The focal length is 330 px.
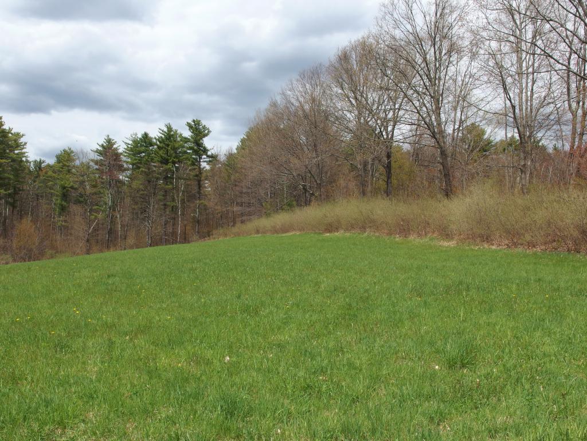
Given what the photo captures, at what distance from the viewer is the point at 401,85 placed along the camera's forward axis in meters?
23.5

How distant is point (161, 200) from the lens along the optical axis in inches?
1751

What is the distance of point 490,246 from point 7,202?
5671 cm

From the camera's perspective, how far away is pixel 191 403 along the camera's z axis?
258cm

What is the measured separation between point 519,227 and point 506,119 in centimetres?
1336

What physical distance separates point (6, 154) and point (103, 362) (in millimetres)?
43757

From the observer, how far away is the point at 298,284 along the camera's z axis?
23.5ft

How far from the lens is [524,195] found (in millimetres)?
14320

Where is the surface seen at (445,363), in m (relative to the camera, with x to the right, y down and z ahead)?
(1.47, 1.38, 3.14)

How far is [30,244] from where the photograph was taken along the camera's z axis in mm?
35031

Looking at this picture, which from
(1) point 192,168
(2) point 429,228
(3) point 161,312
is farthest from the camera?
(1) point 192,168

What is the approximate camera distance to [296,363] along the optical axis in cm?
323

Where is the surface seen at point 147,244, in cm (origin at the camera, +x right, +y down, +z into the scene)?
(-1990, 323, 4419)

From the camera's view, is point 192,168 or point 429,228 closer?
point 429,228

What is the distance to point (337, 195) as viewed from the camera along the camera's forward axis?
4034 cm

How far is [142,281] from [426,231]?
48.5 ft

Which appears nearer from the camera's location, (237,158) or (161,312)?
(161,312)

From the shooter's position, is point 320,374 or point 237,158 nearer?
point 320,374

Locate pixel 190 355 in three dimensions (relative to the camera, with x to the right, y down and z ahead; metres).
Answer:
(-1.11, 1.45, 3.52)

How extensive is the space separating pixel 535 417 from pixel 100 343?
439 cm

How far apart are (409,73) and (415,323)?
23.1 metres

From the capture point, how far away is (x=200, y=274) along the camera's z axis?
8852 mm

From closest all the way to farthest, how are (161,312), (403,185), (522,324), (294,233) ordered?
(522,324) < (161,312) < (294,233) < (403,185)
